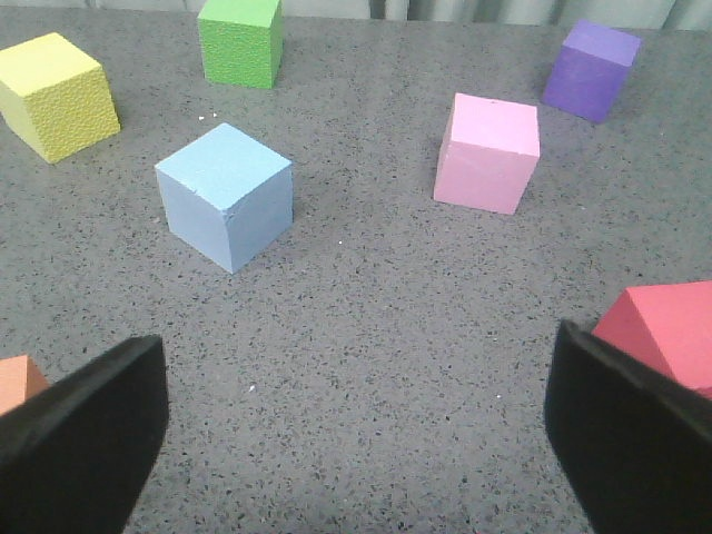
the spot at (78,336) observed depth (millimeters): 319
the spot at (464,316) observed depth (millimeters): 353
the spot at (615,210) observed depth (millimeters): 431
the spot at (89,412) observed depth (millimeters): 73
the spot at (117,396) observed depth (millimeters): 80
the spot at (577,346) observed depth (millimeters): 91
